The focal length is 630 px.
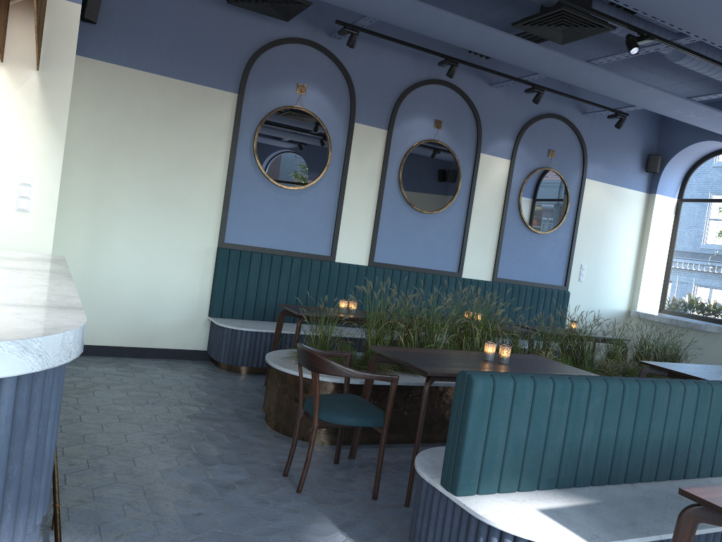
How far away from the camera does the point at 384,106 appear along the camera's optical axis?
6.94 m

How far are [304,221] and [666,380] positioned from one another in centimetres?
427

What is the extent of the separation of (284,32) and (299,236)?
6.81 feet

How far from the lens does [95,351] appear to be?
5831 mm

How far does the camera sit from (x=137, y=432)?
4.00 m

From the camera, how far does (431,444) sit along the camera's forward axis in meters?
4.65

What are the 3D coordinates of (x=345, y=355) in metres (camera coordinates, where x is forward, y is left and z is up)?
(3.93, 0.10, -0.53)

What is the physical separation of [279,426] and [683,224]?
7195mm

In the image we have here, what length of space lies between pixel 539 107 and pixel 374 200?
263 centimetres

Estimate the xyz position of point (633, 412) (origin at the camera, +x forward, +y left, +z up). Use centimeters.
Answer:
(294, -128, -67)

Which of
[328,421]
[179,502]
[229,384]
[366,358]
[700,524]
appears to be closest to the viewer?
[700,524]

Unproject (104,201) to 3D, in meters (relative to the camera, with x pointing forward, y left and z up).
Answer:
(5.75, 2.36, 0.64)

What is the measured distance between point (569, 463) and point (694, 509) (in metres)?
0.75

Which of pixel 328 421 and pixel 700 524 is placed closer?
pixel 700 524

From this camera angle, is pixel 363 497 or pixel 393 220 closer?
pixel 363 497

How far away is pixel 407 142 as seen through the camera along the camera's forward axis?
7.12m

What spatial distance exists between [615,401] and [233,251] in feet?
14.0

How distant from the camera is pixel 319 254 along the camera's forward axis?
22.2ft

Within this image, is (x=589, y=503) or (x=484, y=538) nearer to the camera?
(x=484, y=538)

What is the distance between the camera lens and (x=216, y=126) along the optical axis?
6.13 m

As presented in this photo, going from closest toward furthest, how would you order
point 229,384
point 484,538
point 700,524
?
point 484,538 → point 700,524 → point 229,384

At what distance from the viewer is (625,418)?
2921 mm

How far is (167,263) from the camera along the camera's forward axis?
239 inches
